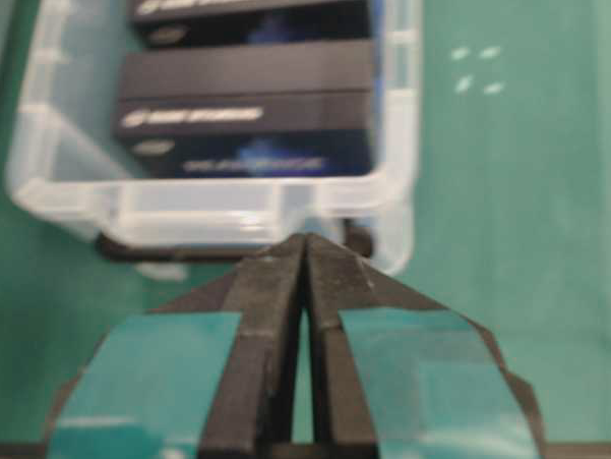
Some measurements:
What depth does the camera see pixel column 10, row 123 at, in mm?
Looks like 502 mm.

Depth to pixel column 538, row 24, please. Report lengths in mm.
463 mm.

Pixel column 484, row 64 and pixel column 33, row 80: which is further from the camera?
pixel column 484, row 64

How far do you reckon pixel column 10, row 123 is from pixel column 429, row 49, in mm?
327 mm

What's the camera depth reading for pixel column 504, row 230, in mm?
Depth: 426 mm.

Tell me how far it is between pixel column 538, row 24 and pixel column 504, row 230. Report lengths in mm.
I'd say 156 mm.

